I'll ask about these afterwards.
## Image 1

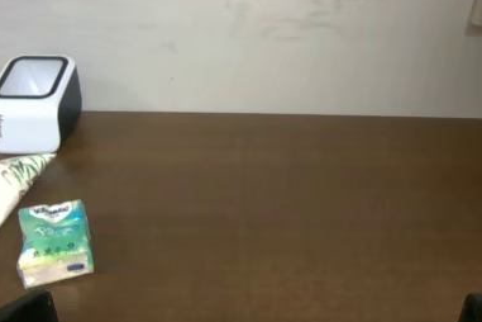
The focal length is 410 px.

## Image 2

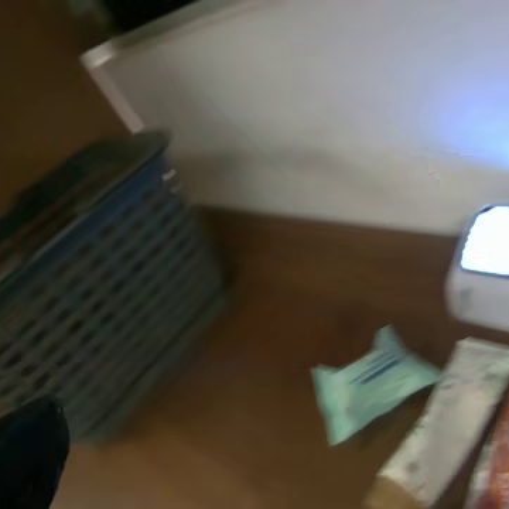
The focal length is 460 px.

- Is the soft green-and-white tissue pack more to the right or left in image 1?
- Left
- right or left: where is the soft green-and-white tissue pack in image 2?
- Right
